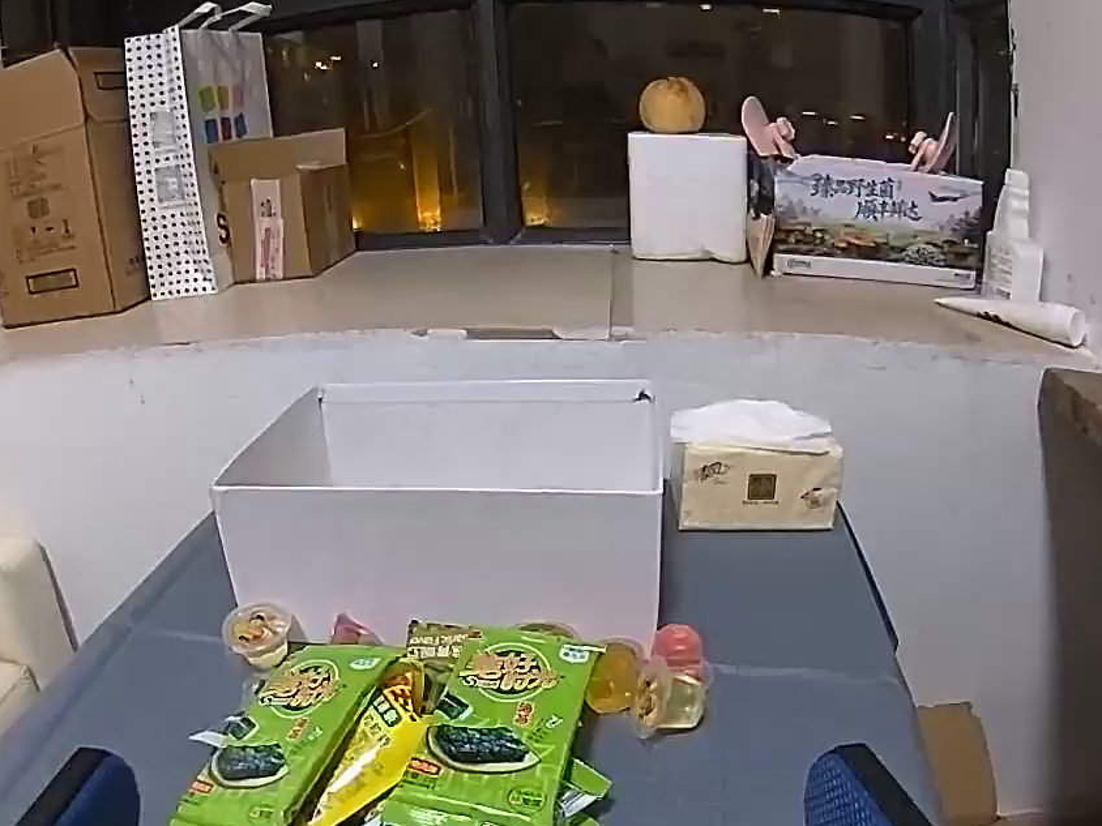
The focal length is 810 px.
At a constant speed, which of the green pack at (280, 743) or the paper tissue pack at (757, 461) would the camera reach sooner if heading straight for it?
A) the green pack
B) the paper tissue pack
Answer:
A)
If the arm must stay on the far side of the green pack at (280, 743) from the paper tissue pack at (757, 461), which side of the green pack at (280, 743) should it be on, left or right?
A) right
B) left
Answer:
B)
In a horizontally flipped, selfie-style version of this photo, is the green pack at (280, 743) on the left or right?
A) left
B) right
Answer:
B)
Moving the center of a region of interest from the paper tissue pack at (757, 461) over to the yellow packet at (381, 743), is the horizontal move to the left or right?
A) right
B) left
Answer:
B)
